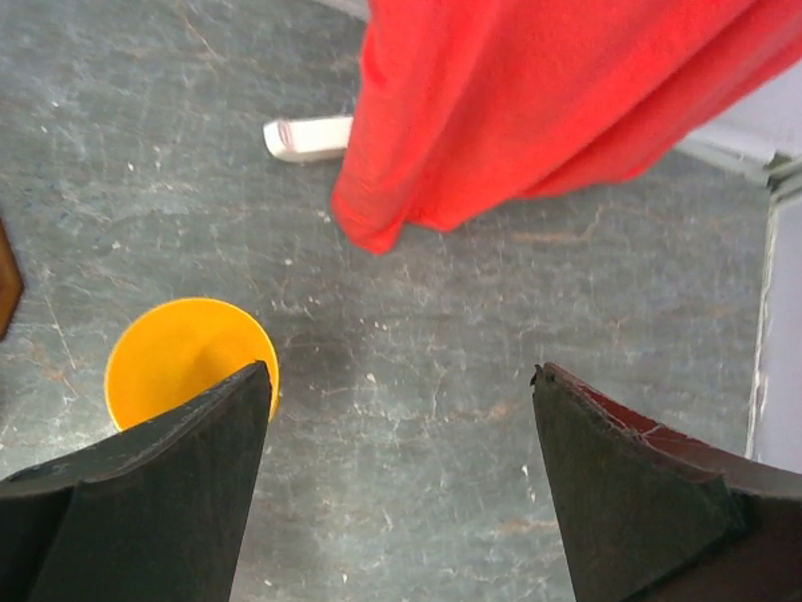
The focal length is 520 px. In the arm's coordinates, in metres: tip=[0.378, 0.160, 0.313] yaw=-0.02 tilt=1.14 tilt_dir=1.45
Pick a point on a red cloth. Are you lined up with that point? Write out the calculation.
Red cloth: pixel (494, 100)
Where the gripper would land if lowered vertically: (323, 427)
Offset right in the picture ≈ 0.078 m
Offset up in the picture ≈ 0.180 m
Picture right, in the arm's axes = (cos(yaw), sin(yaw)) = (cos(-0.02), sin(-0.02)) = (1.000, -0.020)
Picture up, in the arm's axes = (-sin(yaw), cos(yaw)) = (0.020, 1.000)
Move = offset right × picture right + offset up × picture up = 0.078 × (1.000, -0.020) + 0.180 × (0.020, 1.000) = (0.082, 0.178) m
New position = tip + move = (0.378, 0.160) + (0.082, 0.178) = (0.460, 0.338) m
Length of the move = √(0.082² + 0.178²) = 0.196 m
Lined up (within 0.02 m)? 0.196 ≥ 0.02, so no
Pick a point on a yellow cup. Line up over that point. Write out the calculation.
Yellow cup: pixel (188, 343)
Where the gripper would land if lowered vertically: (323, 427)
Offset right in the picture ≈ -0.092 m
Offset up in the picture ≈ 0.045 m
Picture right, in the arm's axes = (cos(yaw), sin(yaw)) = (cos(-0.02), sin(-0.02)) = (1.000, -0.020)
Picture up, in the arm's axes = (-sin(yaw), cos(yaw)) = (0.020, 1.000)
Move = offset right × picture right + offset up × picture up = -0.092 × (1.000, -0.020) + 0.045 × (0.020, 1.000) = (-0.091, 0.047) m
New position = tip + move = (0.378, 0.160) + (-0.091, 0.047) = (0.287, 0.207) m
Length of the move = √((-0.091)² + 0.047²) = 0.102 m
Lined up before the move (within 0.02 m)? 0.102 ≥ 0.02, so no
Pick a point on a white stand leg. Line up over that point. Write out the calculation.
White stand leg: pixel (319, 139)
Where the gripper would land if lowered vertically: (323, 427)
Offset right in the picture ≈ -0.014 m
Offset up in the picture ≈ 0.246 m
Picture right, in the arm's axes = (cos(yaw), sin(yaw)) = (cos(-0.02), sin(-0.02)) = (1.000, -0.020)
Picture up, in the arm's axes = (-sin(yaw), cos(yaw)) = (0.020, 1.000)
Move = offset right × picture right + offset up × picture up = -0.014 × (1.000, -0.020) + 0.246 × (0.020, 1.000) = (-0.009, 0.246) m
New position = tip + move = (0.378, 0.160) + (-0.009, 0.246) = (0.369, 0.406) m
Length of the move = √((-0.009)² + 0.246²) = 0.246 m
Lined up before the move (within 0.02 m)? 0.246 ≥ 0.02, so no
